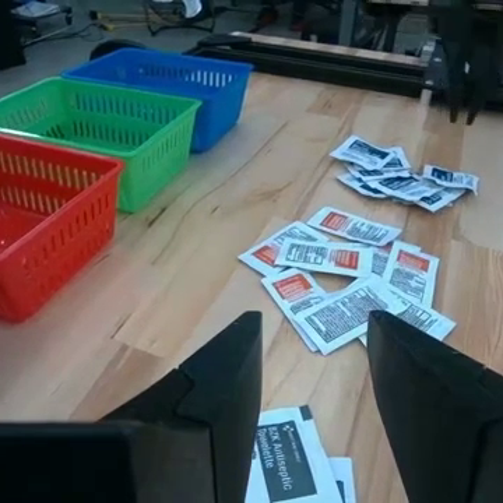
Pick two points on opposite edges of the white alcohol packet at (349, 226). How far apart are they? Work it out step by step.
Physical size: about 6.2 cm
Opposite edges: (314, 215), (393, 240)
Size in the image = sqrt((393 - 314)^2 + (240 - 215)^2) = 83 px
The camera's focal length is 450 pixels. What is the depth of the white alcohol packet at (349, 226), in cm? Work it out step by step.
Distance = focal length * physical size / size in the image = 450 * 6.2 / 83 = 33.6 cm
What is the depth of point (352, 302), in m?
0.274
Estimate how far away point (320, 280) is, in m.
0.291
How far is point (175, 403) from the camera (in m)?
0.063
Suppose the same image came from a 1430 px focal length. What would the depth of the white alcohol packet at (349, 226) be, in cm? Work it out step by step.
Distance = focal length * physical size / size in the image = 1430 * 6.2 / 83 = 106.8 cm
